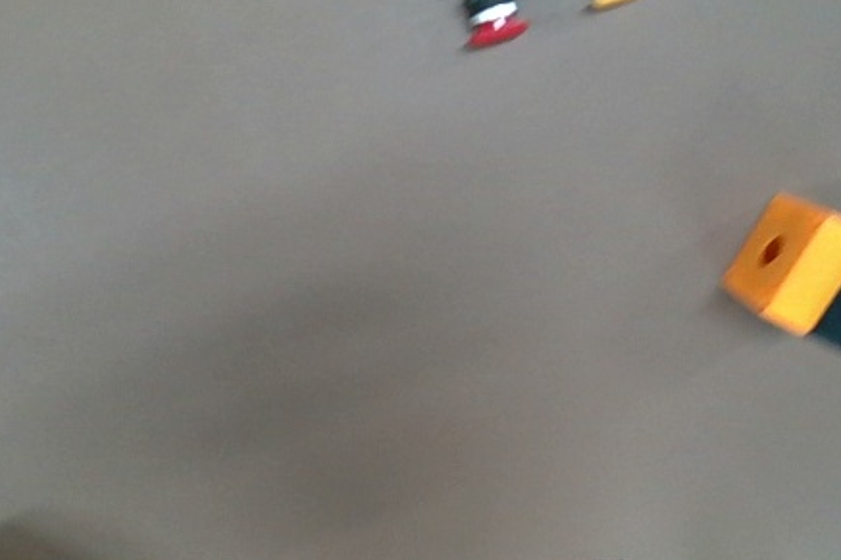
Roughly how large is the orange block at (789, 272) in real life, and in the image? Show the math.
True size ~ 7.6 cm
Opposite edges: (761, 317), (829, 209)
Size in the image = sqrt((829 - 761)**2 + (317 - 209)**2) = 128 px
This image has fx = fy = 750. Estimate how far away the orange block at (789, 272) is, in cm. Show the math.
Distance = focal length * true size / size in the image = 750 * 7.6 / 128 = 44.5 cm
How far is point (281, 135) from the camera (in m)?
0.505
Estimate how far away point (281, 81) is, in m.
0.493
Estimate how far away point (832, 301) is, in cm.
46.2
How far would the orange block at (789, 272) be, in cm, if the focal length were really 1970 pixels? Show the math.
Distance = focal length * true size / size in the image = 1970 * 7.6 / 128 = 117.0 cm
